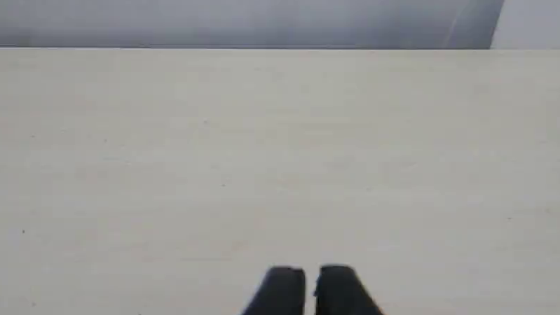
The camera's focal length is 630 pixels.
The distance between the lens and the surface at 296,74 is 25.0 inches.
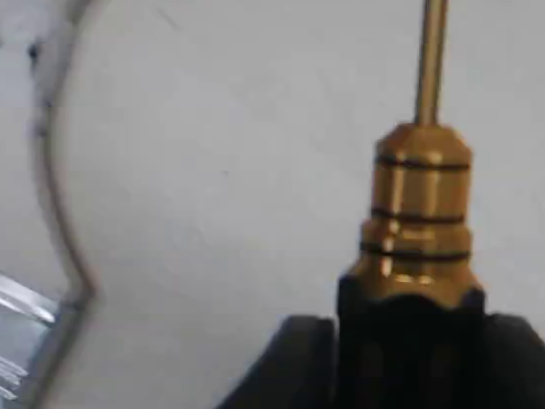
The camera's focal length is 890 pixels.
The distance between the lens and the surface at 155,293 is 9.3 inches.
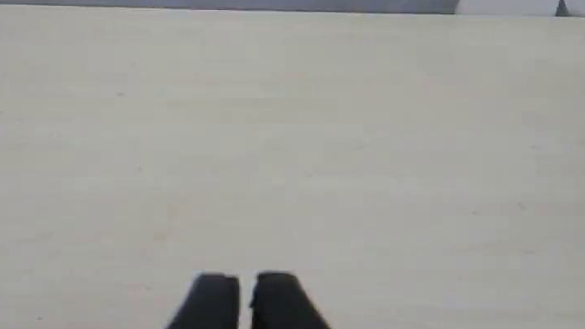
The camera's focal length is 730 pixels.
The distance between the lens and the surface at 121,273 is 14.6 inches.
